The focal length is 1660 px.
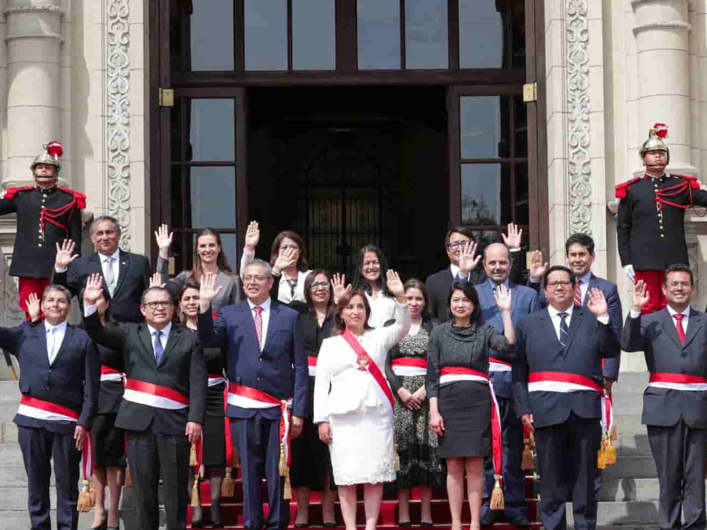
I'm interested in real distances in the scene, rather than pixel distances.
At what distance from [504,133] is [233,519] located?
517 cm

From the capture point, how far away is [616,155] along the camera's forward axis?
44.9 feet

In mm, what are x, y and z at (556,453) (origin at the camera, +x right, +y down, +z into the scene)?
(1189, 1110, 9718)

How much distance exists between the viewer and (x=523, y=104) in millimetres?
14473

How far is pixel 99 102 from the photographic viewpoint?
13.7m

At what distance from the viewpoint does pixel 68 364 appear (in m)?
9.81

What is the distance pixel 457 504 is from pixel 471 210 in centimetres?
505

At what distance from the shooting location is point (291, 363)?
10.1 m

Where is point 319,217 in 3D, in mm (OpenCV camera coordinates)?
(-449, -637, 22111)

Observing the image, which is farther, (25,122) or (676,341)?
(25,122)

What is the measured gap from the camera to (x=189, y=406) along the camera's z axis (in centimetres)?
981

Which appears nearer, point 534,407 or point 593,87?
point 534,407

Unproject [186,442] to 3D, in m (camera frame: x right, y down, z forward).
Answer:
(-0.99, 1.05, 9.80)

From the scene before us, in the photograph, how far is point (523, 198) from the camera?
14126mm

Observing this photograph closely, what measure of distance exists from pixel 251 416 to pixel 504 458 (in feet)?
5.34

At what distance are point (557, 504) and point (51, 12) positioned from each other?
6388mm

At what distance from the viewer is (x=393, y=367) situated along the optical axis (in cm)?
1042

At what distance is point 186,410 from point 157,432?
22cm

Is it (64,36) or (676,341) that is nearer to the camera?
(676,341)

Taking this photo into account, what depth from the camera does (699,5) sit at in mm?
13818

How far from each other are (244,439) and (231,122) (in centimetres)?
527
